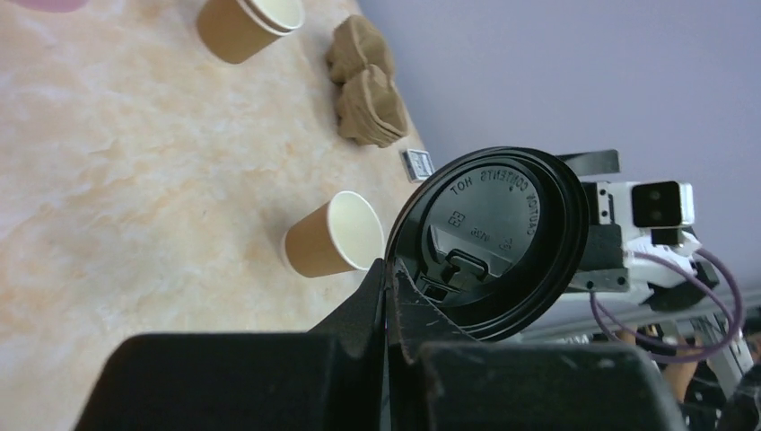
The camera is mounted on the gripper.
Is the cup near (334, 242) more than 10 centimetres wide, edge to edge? No.
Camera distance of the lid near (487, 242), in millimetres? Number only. 172
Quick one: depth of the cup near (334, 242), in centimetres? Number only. 37.7
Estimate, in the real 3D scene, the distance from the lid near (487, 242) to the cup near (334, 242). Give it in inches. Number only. 8.9
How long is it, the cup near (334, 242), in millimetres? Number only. 110
